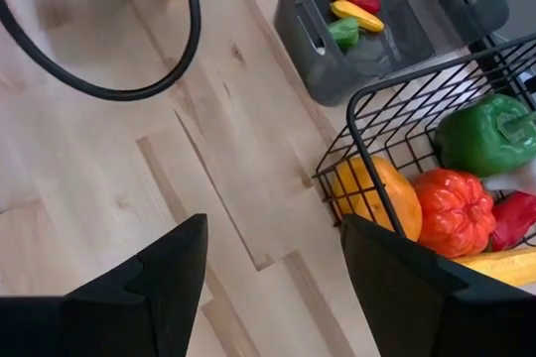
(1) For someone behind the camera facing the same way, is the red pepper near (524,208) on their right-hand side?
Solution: Yes
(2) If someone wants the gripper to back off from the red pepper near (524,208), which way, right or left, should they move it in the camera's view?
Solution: Left
